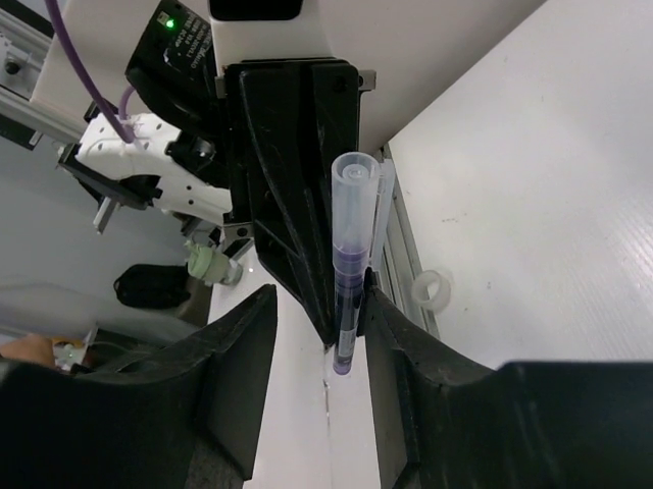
Depth estimate for the surface at (19, 203), please.
(A) 3074 mm (B) 1520 mm (C) 1069 mm (D) 2161 mm
Answer: (D)
Tell me the distance between the surface at (19, 203) and the surface at (374, 183).
(A) 4942 mm (B) 2699 mm (C) 1474 mm
Answer: (B)
Depth of the surface at (384, 46) from the viewer?
(A) 688 mm (B) 1443 mm
Answer: (A)
How far does the camera sit from the surface at (555, 221)?
(A) 450 mm (B) 260 mm (C) 150 mm
Answer: (A)
